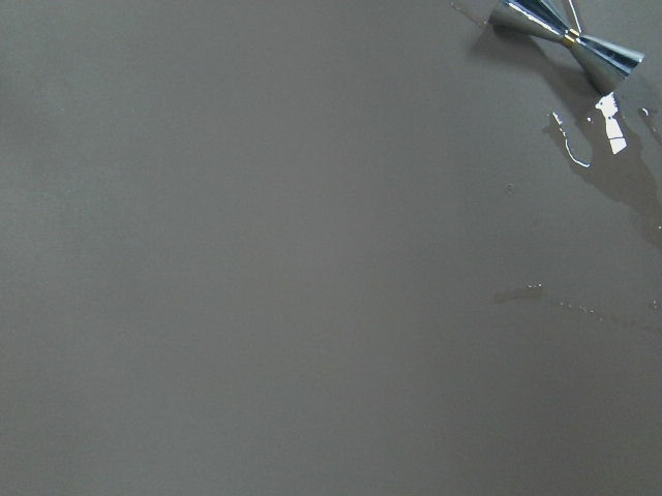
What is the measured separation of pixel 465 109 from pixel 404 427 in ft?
0.853

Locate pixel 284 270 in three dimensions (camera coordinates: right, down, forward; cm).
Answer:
(-3.7, 1.5, 37.9)

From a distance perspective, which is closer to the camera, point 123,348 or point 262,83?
point 123,348

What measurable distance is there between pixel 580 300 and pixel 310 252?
0.694 ft

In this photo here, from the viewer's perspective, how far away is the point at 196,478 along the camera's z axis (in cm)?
35.1

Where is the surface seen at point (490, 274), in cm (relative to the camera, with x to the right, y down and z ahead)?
(12.4, 1.8, 37.5)

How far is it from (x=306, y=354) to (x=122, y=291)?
153 mm

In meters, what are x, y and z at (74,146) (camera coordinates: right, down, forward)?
(-0.215, -0.088, 0.403)

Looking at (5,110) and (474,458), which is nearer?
(474,458)

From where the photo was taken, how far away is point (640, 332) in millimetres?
364

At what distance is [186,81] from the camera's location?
0.412m

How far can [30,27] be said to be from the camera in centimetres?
42.6

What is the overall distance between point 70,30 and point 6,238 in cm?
19.1

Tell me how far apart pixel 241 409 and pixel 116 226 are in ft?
0.580

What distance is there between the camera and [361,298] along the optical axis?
0.374 meters

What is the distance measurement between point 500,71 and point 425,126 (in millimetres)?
82

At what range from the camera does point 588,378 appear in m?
0.358

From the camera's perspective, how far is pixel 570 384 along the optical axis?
35.8 cm

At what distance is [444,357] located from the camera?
0.364 m

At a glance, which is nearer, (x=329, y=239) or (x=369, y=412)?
(x=369, y=412)

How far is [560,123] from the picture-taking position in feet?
1.306
